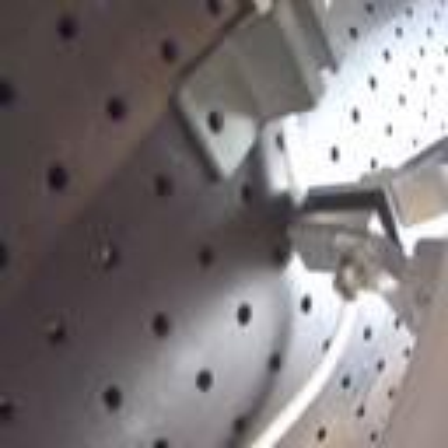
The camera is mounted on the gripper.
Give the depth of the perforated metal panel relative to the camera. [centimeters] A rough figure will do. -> About 12 cm
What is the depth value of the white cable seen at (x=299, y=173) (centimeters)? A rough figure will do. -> About 15 cm
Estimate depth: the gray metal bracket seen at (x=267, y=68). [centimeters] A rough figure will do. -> About 12 cm
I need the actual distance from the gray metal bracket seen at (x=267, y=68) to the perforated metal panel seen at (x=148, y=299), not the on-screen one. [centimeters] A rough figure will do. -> About 7 cm
